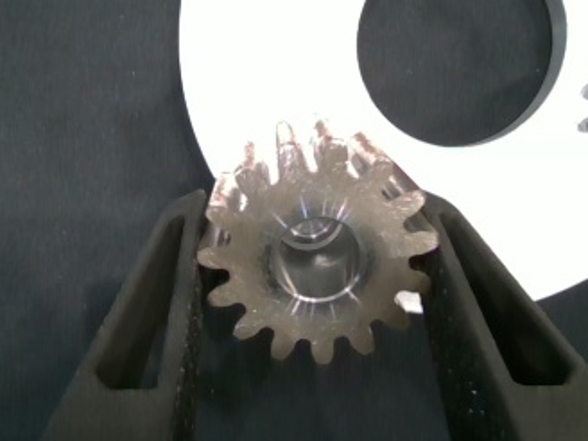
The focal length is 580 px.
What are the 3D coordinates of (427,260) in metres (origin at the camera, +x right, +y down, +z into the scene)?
(0.024, 0.007, 0.108)

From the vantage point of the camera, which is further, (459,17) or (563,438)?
(459,17)

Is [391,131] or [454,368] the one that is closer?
[454,368]

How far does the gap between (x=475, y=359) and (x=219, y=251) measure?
45mm

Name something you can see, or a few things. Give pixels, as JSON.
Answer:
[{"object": "white ring", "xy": [262, 58]}]

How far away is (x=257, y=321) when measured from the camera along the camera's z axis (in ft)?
0.34

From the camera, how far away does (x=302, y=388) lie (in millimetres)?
163

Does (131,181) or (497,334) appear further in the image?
(131,181)

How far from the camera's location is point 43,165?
0.15m

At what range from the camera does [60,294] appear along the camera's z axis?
6.17 inches

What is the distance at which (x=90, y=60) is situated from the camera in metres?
0.15

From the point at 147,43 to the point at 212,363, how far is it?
8.7 cm

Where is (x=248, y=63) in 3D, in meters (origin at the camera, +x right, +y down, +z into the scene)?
(-0.012, -0.038, 0.143)

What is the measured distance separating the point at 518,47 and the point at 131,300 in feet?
0.38

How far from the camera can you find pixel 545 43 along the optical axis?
0.15 metres

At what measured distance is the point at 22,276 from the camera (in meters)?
0.15

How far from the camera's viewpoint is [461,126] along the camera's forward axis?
152mm

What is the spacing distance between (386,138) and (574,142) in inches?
1.80
